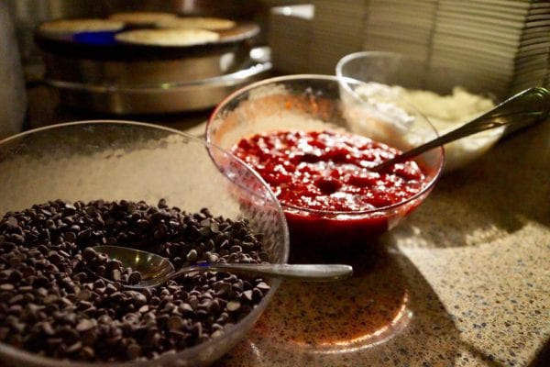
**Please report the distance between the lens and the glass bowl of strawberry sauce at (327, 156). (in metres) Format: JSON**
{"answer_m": 0.693}

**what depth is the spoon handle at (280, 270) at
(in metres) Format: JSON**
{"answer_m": 0.540}

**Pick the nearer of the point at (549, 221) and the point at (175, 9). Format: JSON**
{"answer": "point at (549, 221)"}

